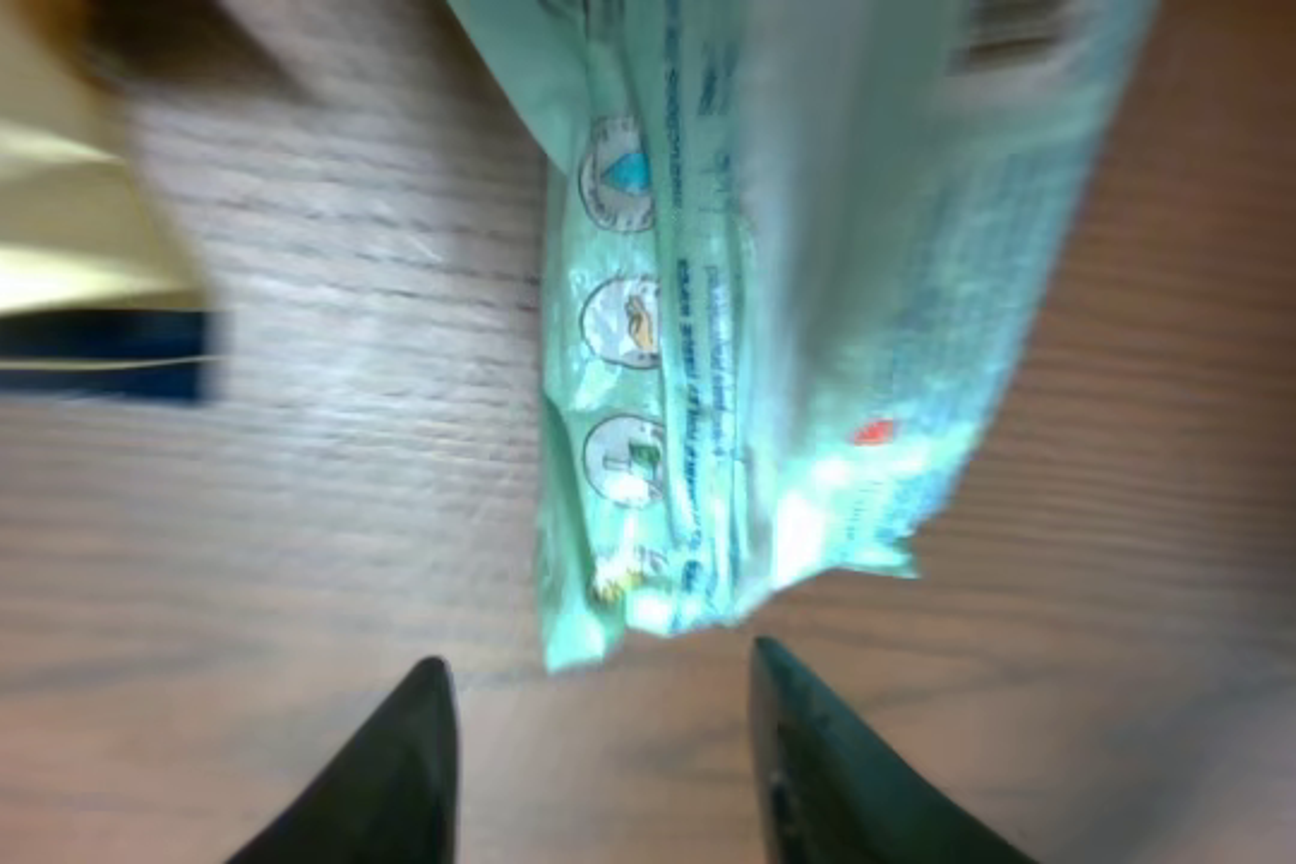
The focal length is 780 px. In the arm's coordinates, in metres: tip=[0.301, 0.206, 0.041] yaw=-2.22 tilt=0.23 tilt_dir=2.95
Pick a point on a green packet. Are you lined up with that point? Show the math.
Green packet: pixel (769, 409)
Spot straight below the gripper: (562, 573)
Offset right in the picture ≈ 0.028 m
Offset up in the picture ≈ 0.026 m
Picture right, in the arm's axes = (cos(yaw), sin(yaw)) = (cos(-2.22), sin(-2.22)) = (-0.605, -0.797)
Picture up, in the arm's axes = (-sin(yaw), cos(yaw)) = (0.797, -0.605)
Move = offset right × picture right + offset up × picture up = 0.028 × (-0.605, -0.797) + 0.026 × (0.797, -0.605) = (0.004, -0.038) m
New position = tip + move = (0.301, 0.206) + (0.004, -0.038) = (0.305, 0.168) m
Length of the move = √(0.004² + (-0.038)²) = 0.038 m
Lined up (within 0.02 m)? 0.038 ≥ 0.02, so no
